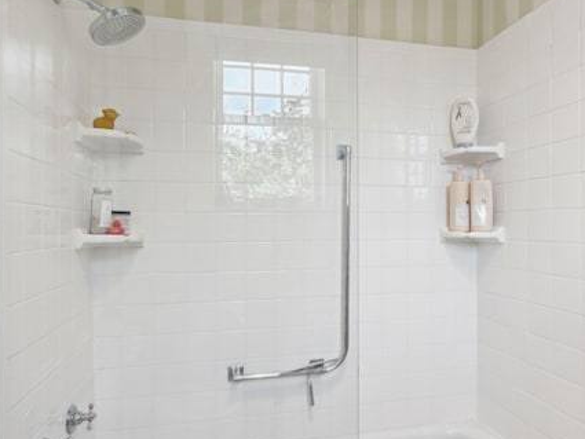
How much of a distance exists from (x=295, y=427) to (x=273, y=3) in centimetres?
132

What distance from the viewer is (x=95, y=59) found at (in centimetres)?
121

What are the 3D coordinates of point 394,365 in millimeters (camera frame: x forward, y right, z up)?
(1625, 407, -581)

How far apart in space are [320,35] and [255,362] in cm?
103

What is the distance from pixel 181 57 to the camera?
1265 mm

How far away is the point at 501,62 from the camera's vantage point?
1563 millimetres

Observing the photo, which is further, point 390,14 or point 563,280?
point 390,14

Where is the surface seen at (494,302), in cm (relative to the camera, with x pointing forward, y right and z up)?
(159, 79, -32)

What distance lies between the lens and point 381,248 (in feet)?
5.34

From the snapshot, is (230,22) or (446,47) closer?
(230,22)

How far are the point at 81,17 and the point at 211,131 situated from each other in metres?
0.43

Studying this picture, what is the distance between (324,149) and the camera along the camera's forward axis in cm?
135

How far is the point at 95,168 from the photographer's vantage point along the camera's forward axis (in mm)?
1231

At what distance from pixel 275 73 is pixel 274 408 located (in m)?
1.05

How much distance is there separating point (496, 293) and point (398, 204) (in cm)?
51

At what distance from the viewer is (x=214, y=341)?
128cm

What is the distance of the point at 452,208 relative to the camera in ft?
5.24

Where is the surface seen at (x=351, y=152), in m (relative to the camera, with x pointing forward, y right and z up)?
(1.39, 0.20, 0.22)

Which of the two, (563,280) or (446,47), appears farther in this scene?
(446,47)

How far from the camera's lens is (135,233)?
1.28 meters

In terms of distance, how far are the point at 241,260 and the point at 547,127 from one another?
3.52ft
